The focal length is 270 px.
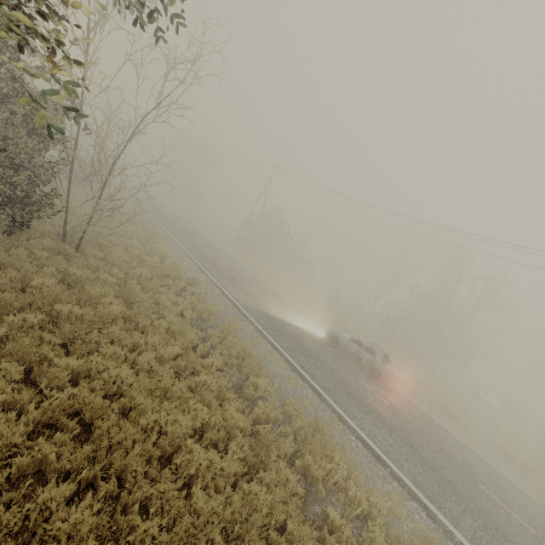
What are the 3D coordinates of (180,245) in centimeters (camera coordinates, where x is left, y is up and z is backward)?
(700, 203, -2064)

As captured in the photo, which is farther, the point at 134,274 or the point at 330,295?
the point at 330,295

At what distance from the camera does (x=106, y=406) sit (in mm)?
5344

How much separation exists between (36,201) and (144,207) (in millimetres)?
20565

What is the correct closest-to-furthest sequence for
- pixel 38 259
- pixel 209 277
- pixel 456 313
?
pixel 38 259 → pixel 209 277 → pixel 456 313

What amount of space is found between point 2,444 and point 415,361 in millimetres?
26869

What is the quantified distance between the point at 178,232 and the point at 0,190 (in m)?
16.1

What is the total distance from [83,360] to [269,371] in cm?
575

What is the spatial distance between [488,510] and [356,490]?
529 cm

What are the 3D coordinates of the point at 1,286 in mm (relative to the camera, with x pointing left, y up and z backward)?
(6835, -354, -6867)

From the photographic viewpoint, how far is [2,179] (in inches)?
355

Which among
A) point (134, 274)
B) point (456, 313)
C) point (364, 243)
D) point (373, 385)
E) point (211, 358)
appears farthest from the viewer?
point (364, 243)

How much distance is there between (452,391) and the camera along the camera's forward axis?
20.7m

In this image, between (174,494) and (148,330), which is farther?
(148,330)

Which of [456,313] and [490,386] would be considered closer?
[456,313]

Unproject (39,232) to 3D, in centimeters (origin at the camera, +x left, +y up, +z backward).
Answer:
(913, 155, -1068)

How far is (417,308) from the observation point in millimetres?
27047

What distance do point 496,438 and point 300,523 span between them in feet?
57.5

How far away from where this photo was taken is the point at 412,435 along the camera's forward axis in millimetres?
10047

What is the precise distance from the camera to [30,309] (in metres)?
6.27

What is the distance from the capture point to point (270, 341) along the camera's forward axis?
12.0 meters

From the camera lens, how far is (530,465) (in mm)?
13031
